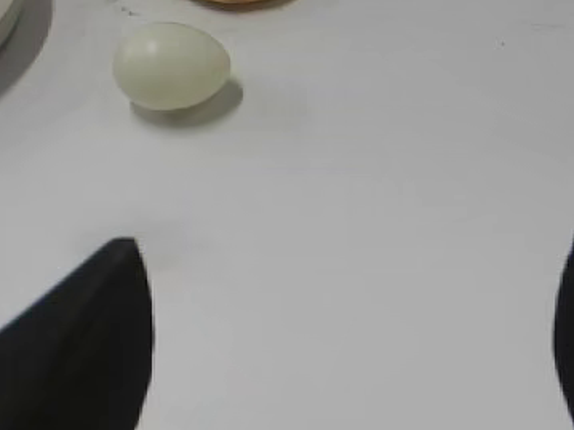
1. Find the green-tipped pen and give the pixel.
No green-tipped pen visible.
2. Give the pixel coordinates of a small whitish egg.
(175, 67)
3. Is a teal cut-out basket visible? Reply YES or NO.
NO.
